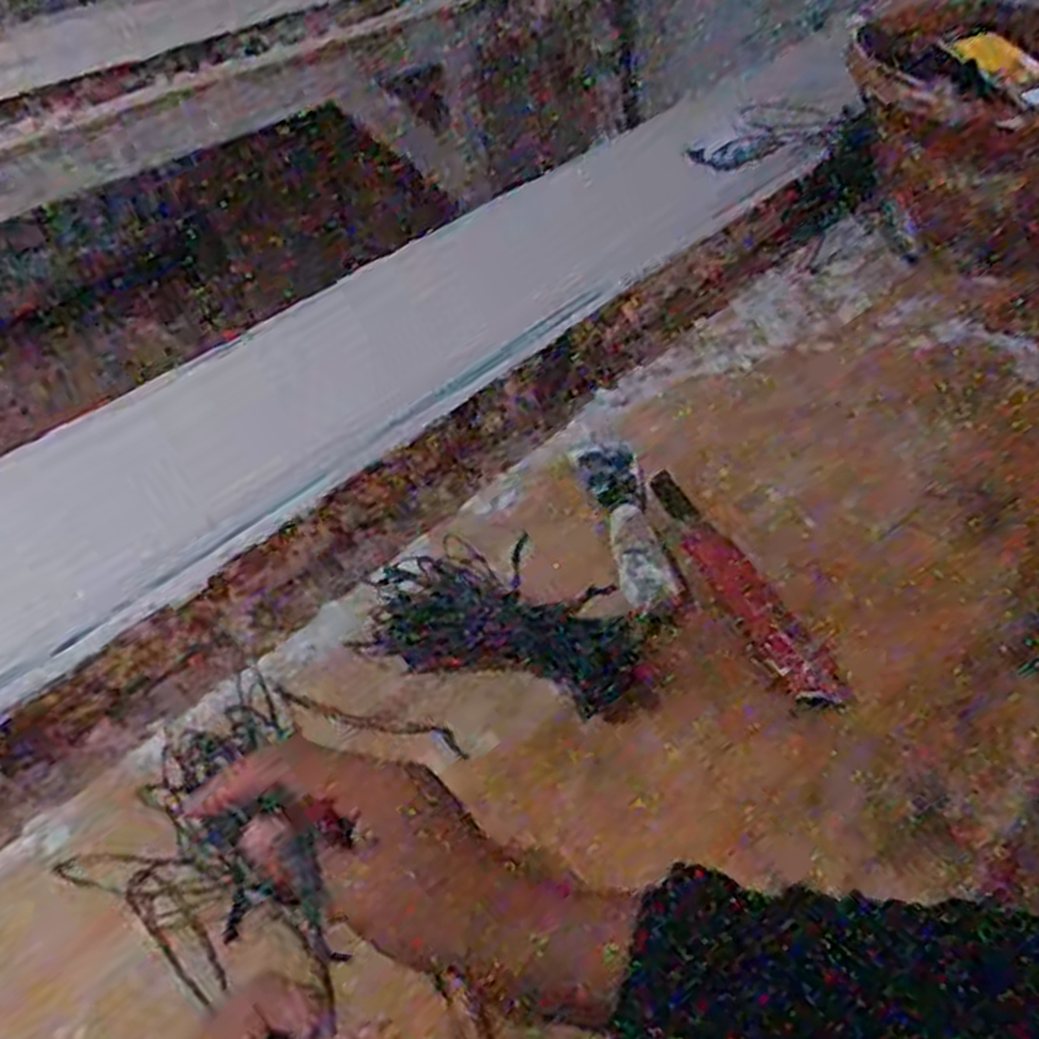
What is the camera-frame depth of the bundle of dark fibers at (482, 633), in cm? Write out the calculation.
Edge pixels: (369, 581), (643, 653)
Real size across the line of sight: about 15.6 cm
Size in pixels = sqrt((643 - 369)^2 + (653 - 581)^2) = 283 px
Focal length: about 990 px
Depth = focal length * real size / size in pixels = 990 * 15.6 / 283 = 54.6 cm
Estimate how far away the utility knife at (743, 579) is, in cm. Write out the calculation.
Edge pixels: (647, 478), (831, 706)
Real size across the line of sight: about 16.9 cm
Size in pixels = sqrt((831 - 647)^2 + (706 - 478)^2) = 293 px
Depth = focal length * real size / size in pixels = 990 * 16.9 / 293 = 57.1 cm
